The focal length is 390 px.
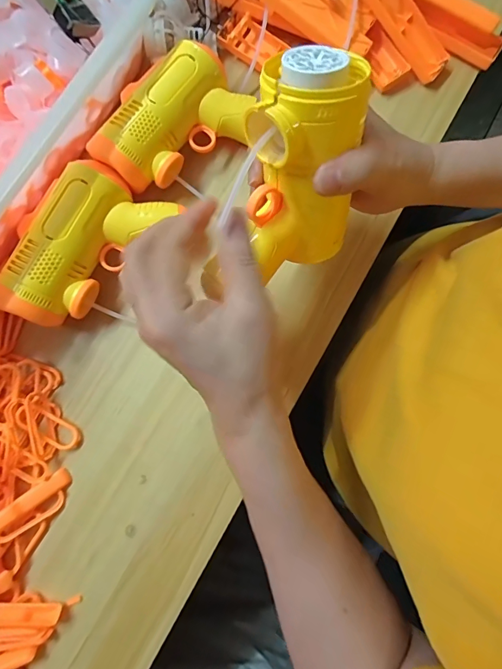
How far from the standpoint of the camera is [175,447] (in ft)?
1.122

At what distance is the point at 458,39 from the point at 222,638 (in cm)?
68.4

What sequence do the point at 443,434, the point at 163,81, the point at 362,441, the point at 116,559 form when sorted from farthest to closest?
the point at 116,559, the point at 163,81, the point at 362,441, the point at 443,434

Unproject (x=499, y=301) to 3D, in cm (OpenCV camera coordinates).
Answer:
(13.6, -1.9, 20.7)

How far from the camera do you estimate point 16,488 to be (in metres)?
0.341

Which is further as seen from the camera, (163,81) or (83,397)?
(83,397)

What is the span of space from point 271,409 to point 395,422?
0.264ft

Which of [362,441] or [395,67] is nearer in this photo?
[362,441]

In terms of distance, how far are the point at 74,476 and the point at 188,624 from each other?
0.933ft

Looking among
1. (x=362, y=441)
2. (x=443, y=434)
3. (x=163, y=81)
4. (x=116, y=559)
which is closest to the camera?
(x=443, y=434)

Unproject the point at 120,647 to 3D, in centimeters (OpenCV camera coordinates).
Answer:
(-10.0, 23.9, 33.9)

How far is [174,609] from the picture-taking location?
34.3 centimetres

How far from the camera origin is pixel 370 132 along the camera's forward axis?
22.2cm

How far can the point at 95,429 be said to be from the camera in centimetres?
35.0

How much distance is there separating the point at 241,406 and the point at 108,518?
0.653 feet

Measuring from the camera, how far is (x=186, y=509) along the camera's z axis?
343 millimetres

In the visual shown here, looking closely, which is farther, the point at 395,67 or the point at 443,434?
the point at 395,67

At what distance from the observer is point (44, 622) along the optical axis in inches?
12.95

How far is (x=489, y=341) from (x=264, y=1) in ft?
1.142

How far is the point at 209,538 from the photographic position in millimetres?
344

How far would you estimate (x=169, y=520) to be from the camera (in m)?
0.344

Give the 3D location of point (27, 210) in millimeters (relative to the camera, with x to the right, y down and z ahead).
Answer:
(-185, -106, 327)

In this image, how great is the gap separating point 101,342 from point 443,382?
27.9 centimetres
